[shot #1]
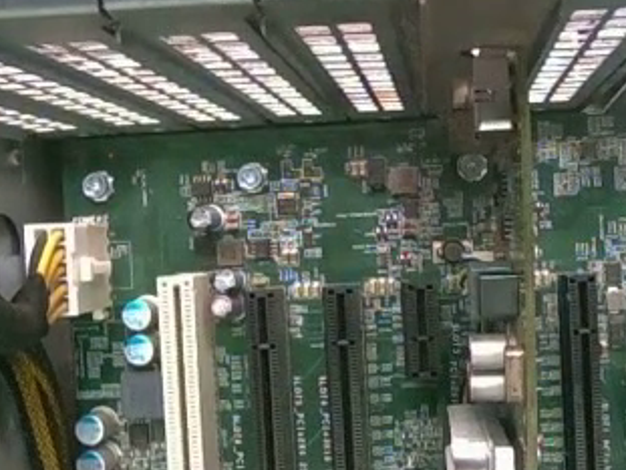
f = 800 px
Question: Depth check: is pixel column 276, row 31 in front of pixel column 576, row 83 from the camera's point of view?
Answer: Yes

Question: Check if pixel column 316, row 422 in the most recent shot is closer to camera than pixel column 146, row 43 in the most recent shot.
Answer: No

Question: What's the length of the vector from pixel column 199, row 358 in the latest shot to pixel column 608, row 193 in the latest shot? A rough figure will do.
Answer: Measured in 3D, the distance from pixel column 199, row 358 in the latest shot to pixel column 608, row 193 in the latest shot is 0.12 m.

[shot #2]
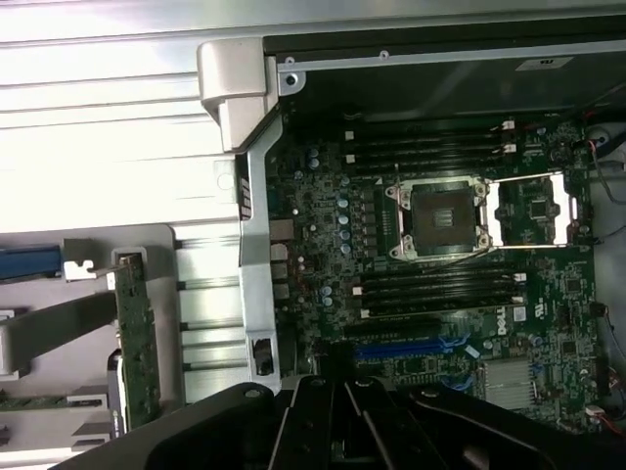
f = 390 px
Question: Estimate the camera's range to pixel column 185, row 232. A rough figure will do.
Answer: From the lens, pixel column 185, row 232 is about 0.37 m away.

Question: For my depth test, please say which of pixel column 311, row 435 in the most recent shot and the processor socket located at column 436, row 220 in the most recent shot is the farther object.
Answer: Of pixel column 311, row 435 in the most recent shot and the processor socket located at column 436, row 220 in the most recent shot, the camera is farther from the processor socket located at column 436, row 220 in the most recent shot.

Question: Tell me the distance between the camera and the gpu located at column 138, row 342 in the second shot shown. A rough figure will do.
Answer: The gpu located at column 138, row 342 in the second shot shown sits 0.31 m from the camera.

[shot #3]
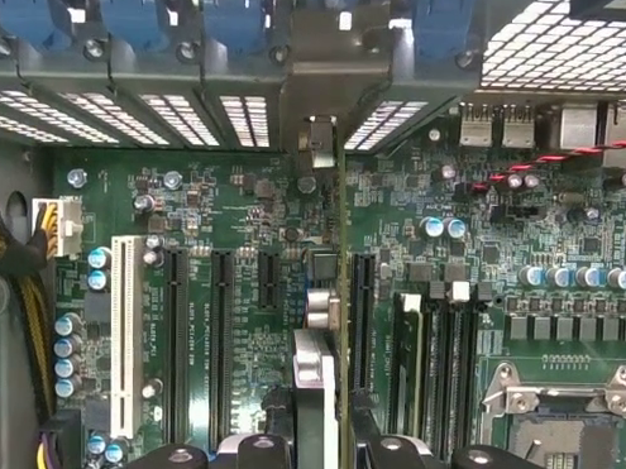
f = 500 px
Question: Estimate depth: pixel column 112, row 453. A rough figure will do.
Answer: Pixel column 112, row 453 appears at a camera distance of 0.21 m.

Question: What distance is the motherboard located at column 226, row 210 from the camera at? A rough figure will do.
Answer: Looking through the camera, the motherboard located at column 226, row 210 is about 0.22 m away.

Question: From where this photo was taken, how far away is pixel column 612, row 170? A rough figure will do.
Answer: Pixel column 612, row 170 appears at a camera distance of 0.22 m.

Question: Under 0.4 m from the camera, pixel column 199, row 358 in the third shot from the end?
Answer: Yes

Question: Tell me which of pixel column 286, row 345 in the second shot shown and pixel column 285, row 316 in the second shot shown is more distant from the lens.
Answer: Between pixel column 285, row 316 in the second shot shown and pixel column 286, row 345 in the second shot shown, the one that lies farther from the camera is pixel column 285, row 316 in the second shot shown.

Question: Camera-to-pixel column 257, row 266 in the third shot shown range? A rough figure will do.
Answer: The depth of pixel column 257, row 266 in the third shot shown is 0.22 m.

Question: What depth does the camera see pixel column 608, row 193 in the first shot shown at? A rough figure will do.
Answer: The range from the camera to pixel column 608, row 193 in the first shot shown is 0.20 m.

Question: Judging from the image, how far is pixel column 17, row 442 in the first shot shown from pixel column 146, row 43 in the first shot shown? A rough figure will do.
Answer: Pixel column 17, row 442 in the first shot shown and pixel column 146, row 43 in the first shot shown are 0.13 m apart.

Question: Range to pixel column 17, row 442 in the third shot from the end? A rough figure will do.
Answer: The range from the camera to pixel column 17, row 442 in the third shot from the end is 0.21 m.

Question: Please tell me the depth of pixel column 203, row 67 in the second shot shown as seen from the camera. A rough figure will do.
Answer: Pixel column 203, row 67 in the second shot shown is at a depth of 0.20 m.

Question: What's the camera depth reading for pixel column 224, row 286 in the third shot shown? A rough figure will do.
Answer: The distance between the camera and pixel column 224, row 286 in the third shot shown comes out to 0.21 m.

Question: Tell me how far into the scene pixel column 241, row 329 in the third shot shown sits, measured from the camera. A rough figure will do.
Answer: The camera sees pixel column 241, row 329 in the third shot shown at a depth of 0.22 m.

